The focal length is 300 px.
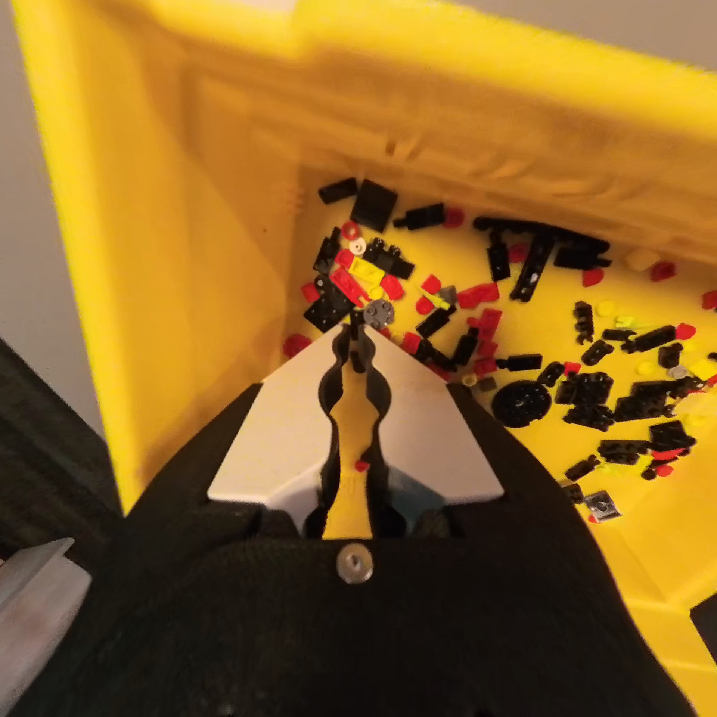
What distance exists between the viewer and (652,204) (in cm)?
7.0

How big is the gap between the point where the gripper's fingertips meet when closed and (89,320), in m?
0.11

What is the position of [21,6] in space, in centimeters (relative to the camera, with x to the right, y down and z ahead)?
(-4.0, -4.2, 3.6)

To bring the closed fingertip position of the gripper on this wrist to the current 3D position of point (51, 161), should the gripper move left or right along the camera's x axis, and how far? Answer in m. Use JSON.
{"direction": "left", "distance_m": 0.045}

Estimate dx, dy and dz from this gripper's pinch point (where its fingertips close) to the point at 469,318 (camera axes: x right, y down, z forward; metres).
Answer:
(0.056, -0.005, 0.001)

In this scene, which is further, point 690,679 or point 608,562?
point 608,562

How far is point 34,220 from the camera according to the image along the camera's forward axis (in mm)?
144

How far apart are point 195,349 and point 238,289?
0.088ft

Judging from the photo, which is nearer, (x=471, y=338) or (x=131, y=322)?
(x=131, y=322)

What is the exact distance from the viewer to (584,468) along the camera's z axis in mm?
193

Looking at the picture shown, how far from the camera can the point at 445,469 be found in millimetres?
70

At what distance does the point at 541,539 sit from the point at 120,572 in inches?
3.01

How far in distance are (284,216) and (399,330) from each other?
0.08 metres

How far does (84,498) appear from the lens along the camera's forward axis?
4.665 ft

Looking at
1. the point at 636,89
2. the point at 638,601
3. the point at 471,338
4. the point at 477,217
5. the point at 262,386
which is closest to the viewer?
the point at 636,89

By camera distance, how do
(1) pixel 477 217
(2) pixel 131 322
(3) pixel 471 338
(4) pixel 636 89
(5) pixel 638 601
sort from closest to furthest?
1. (4) pixel 636 89
2. (2) pixel 131 322
3. (1) pixel 477 217
4. (3) pixel 471 338
5. (5) pixel 638 601

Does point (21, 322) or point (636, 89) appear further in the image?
point (21, 322)

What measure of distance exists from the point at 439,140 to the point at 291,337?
0.12m

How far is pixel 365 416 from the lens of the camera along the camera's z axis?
188mm

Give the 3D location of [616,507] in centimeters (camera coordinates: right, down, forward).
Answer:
(17.4, 10.1, 20.3)

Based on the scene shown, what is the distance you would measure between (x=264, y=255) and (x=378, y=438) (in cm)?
8.1

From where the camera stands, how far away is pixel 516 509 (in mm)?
62

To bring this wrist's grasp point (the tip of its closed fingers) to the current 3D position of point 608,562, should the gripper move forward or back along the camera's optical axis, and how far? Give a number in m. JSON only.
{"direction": "forward", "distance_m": 0.053}

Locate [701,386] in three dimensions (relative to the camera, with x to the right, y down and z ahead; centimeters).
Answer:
(18.5, 1.5, 16.2)

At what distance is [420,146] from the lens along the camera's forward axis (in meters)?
0.07

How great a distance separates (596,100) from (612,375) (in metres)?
0.17

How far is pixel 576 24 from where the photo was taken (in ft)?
0.35
